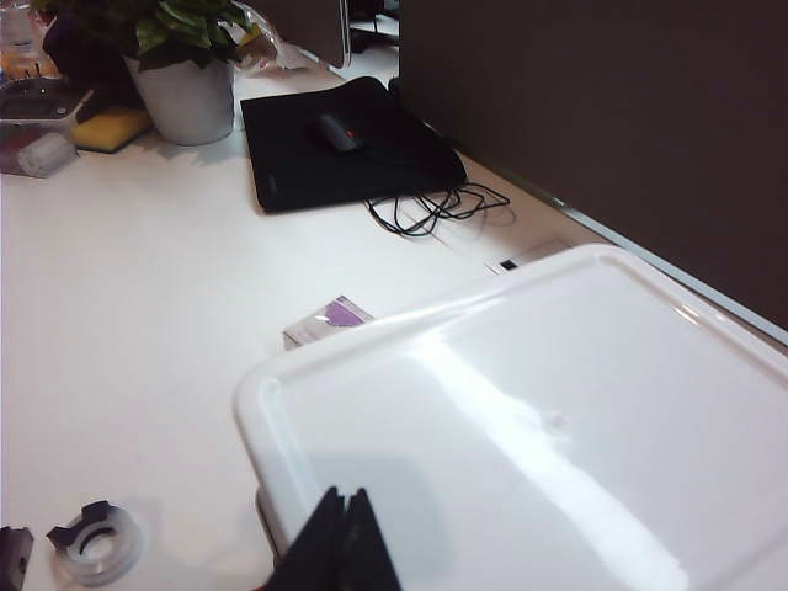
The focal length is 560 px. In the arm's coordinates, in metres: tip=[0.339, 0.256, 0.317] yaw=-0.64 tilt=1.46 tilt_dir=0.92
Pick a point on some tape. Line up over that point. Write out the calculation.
Tape: at (97, 544)
Going straight down, the gripper lands: below the picture
Error right in the picture: about -0.192 m
Error up in the picture: about 0.146 m
Picture right, in the arm's axes = (cos(yaw), sin(yaw)) = (cos(-0.64), sin(-0.64)) = (0.802, -0.597)
Picture up, in the arm's axes = (-sin(yaw), cos(yaw)) = (0.597, 0.802)
Move = error right * picture right + error up * picture up = -0.192 * (0.802, -0.597) + 0.146 * (0.597, 0.802) = (-0.067, 0.232) m
New position = tip + move = (0.339, 0.256) + (-0.067, 0.232) = (0.272, 0.488) m
Length of the move = sqrt((-0.067)^2 + 0.232^2) = 0.241 m
Lined up to begin with (within 0.02 m)? 0.241 >= 0.02, so no
